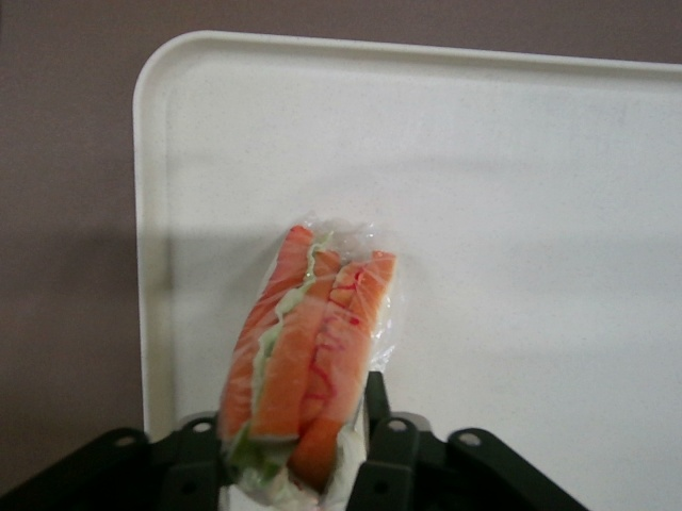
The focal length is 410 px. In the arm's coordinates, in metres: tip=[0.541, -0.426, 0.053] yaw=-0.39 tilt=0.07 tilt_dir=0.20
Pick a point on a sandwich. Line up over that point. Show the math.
Sandwich: at (314, 342)
Spot straight below the gripper: (313, 393)
Offset right in the picture ≈ 0.001 m
Offset up in the picture ≈ 0.029 m
Picture right, in the arm's axes = (cos(yaw), sin(yaw)) = (cos(-0.39), sin(-0.39)) = (0.925, -0.380)
Picture up, in the arm's axes = (-sin(yaw), cos(yaw)) = (0.380, 0.925)
Move = offset right × picture right + offset up × picture up = 0.001 × (0.925, -0.380) + 0.029 × (0.380, 0.925) = (0.012, 0.026) m
Target = tip + move = (0.541, -0.426) + (0.012, 0.026) = (0.553, -0.400) m
Length of the move = √(0.012² + 0.026²) = 0.029 m
Already lined up (within 0.02 m)? 0.029 ≥ 0.02, so no
